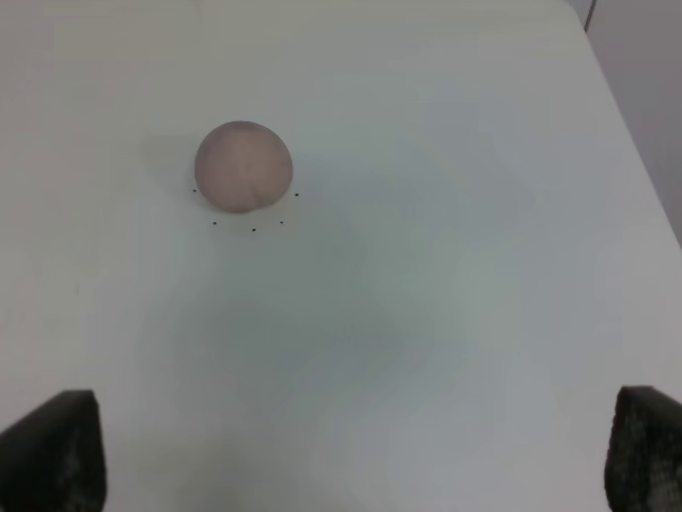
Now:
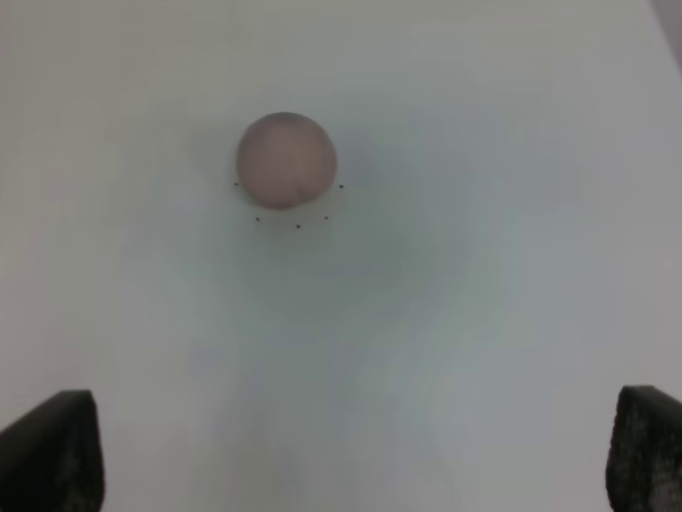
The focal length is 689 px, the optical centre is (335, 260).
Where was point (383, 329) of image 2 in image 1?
[336, 319]
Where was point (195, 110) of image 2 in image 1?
[159, 131]
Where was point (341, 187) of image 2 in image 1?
[296, 195]
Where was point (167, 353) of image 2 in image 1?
[124, 343]
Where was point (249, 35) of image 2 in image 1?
[212, 69]
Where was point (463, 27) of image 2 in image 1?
[411, 65]
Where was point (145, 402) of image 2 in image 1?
[101, 388]
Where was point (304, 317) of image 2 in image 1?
[260, 310]
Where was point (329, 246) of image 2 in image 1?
[284, 247]
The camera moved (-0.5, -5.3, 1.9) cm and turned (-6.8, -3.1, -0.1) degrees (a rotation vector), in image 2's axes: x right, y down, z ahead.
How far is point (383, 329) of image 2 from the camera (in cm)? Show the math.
Match in image 1: (336, 319)
Lens distortion: small
With the camera's turn undone = (336, 319) rotated by (6.8, 3.1, 0.1) degrees = (373, 237)
Disparity in y = 237 − 329 = -92 px
Pixels from centre = 237 − 260 = -23 px
Depth = (focal length × move down − pixels from centre × move ahead) / disparity = (689 × (-5.3) − (-23) × 1.9) / (-92) = (-3651.7 − (-43.7)) / (-92) = -3608 / (-92) = 39.2 cm
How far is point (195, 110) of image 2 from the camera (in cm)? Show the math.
Match in image 1: (159, 131)
Lens distortion: small
With the camera's turn undone = (159, 131) rotated by (6.8, 3.1, 0.1) degrees = (194, 46)
Disparity in y = 46 − 110 = -64 px
Pixels from centre = 46 − 260 = -214 px
Depth = (focal length × move down − pixels from centre × move ahead) / disparity = (689 × (-5.3) − (-214) × 1.9) / (-64) = (-3651.7 − (-406.6)) / (-64) = -3245.1 / (-64) = 50.7 cm
